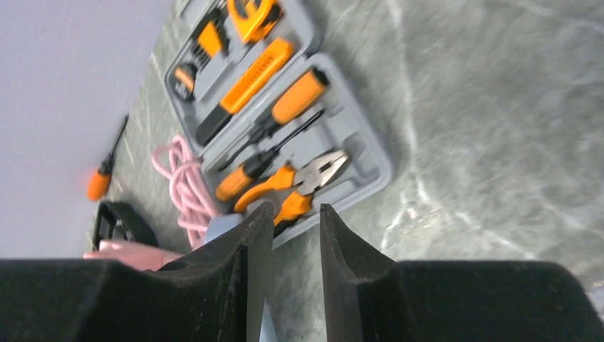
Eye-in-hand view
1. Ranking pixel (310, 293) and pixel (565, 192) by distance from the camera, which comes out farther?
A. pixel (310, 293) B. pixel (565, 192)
A
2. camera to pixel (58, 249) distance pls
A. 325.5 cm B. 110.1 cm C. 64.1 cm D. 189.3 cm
C
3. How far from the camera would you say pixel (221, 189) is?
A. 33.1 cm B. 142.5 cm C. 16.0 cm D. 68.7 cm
A
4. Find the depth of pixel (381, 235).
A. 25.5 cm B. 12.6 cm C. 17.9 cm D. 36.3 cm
A
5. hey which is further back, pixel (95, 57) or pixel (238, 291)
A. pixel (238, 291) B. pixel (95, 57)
B
